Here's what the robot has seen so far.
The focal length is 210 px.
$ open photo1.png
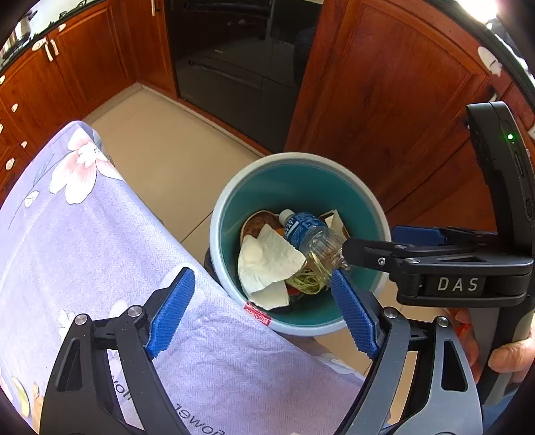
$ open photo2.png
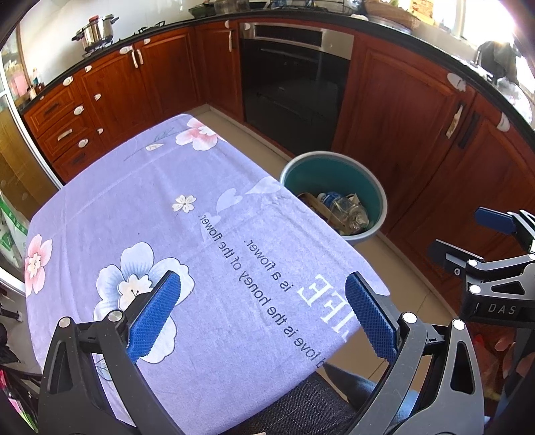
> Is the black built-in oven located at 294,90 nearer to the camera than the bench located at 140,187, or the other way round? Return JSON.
{"result": "bench"}
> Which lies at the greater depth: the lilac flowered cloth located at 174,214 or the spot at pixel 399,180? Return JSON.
{"result": "spot at pixel 399,180"}
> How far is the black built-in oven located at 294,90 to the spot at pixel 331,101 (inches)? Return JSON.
{"result_in": 7}
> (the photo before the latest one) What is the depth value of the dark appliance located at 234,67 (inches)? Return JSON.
{"result_in": 19}
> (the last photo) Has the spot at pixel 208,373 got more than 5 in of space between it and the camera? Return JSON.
{"result": true}
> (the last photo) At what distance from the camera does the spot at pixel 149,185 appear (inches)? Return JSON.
{"result_in": 13}
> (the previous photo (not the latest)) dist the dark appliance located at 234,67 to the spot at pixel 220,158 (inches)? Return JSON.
{"result_in": 15}
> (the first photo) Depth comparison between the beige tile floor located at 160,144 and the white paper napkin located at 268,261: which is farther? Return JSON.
{"result": "beige tile floor"}
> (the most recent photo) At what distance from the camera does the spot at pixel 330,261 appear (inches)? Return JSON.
{"result_in": 10}
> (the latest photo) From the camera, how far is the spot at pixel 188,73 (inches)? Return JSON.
{"result_in": 43}
